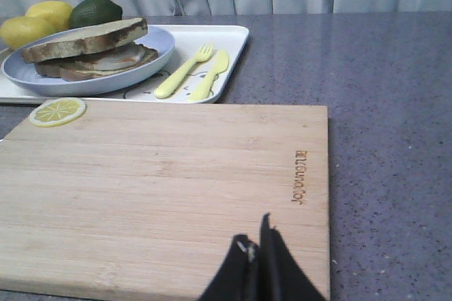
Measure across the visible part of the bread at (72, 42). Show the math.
Real size ≈ 16.6 cm
Endpoints: (20, 53), (147, 28)
Apparent size = √((147 - 20)² + (53 - 28)²) = 129 px
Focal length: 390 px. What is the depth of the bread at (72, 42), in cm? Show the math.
Distance = focal length · real size / apparent size = 390 · 16.6 / 129 = 50.2 cm
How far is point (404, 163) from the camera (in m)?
0.36
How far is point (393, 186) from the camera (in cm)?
33.4
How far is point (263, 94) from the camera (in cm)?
48.4
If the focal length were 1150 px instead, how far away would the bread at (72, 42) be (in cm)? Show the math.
Distance = focal length · real size / apparent size = 1150 · 16.6 / 129 = 148.0 cm
